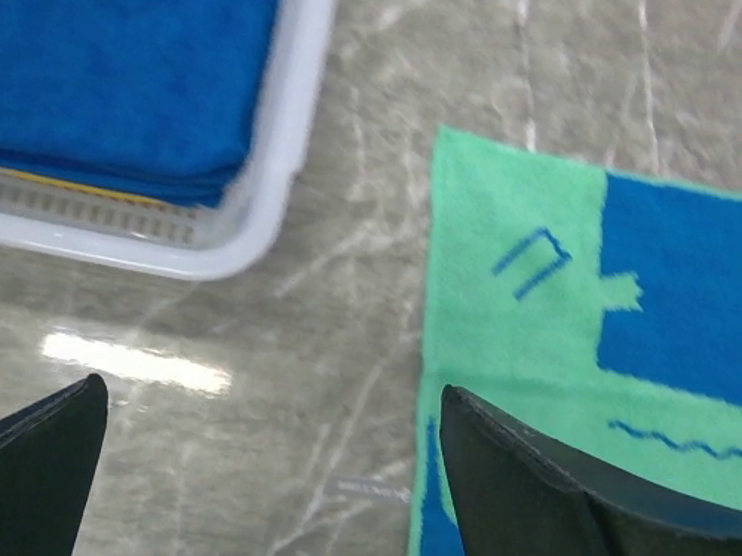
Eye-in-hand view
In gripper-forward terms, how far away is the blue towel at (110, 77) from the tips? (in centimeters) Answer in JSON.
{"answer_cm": 21.6}
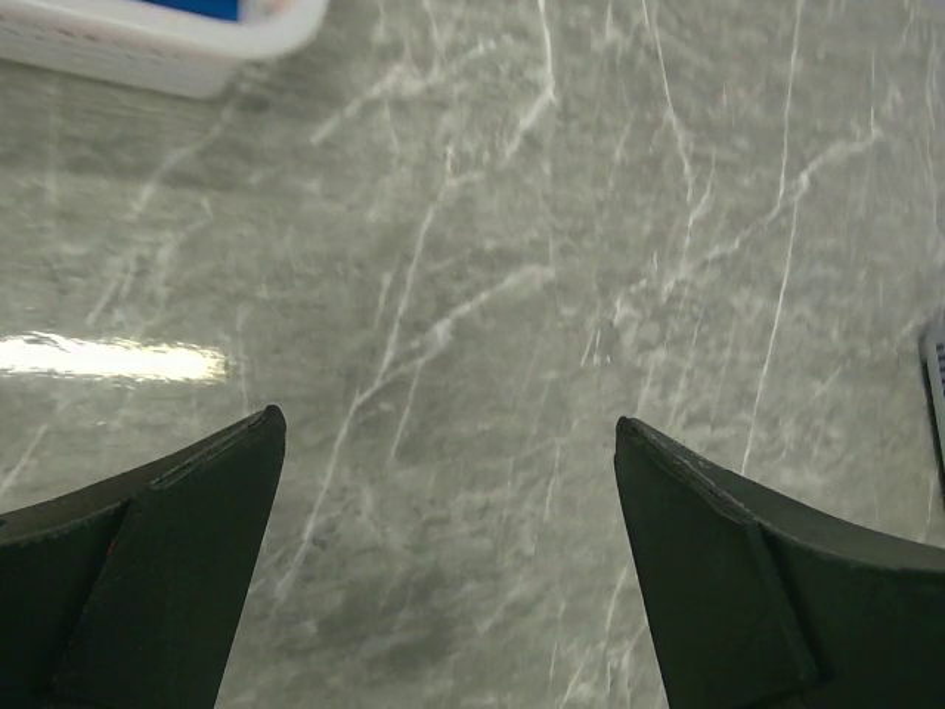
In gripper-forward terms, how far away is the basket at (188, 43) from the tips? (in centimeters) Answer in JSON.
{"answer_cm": 13.5}
